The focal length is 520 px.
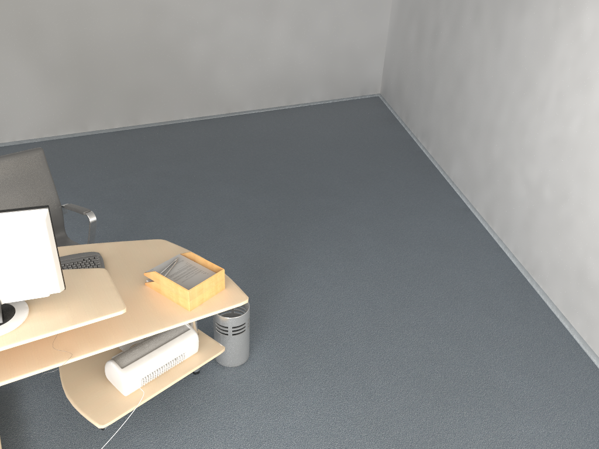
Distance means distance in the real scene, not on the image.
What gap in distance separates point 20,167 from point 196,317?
60.1 inches

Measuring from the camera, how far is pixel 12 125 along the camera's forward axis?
5714 millimetres

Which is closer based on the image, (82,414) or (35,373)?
(35,373)

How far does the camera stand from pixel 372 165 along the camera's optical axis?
5823mm

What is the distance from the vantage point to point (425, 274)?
157 inches

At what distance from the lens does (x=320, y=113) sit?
7395mm

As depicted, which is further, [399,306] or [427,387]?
[399,306]

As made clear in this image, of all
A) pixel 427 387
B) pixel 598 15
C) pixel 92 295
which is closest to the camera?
pixel 92 295

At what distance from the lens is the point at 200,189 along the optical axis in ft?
16.6

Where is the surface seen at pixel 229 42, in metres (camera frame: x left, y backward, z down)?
(0.89, -6.63, -2.32)

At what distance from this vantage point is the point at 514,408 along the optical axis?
9.44 ft

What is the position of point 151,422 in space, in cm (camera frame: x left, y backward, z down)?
(76, -267, 102)

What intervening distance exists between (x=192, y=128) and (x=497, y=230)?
12.8 feet

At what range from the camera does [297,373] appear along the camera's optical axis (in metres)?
3.02

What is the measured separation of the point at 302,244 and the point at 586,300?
207 centimetres

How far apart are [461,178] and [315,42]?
3.26 metres

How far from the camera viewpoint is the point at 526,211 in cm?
406

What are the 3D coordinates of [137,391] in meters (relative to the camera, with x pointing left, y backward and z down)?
(0.78, -2.48, 0.80)

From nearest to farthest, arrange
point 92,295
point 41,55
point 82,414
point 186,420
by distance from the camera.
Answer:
point 92,295
point 82,414
point 186,420
point 41,55

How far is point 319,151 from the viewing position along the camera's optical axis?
6.09 metres

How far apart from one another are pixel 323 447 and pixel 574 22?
123 inches

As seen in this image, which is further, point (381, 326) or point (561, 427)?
point (381, 326)

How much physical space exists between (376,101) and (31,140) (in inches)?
192
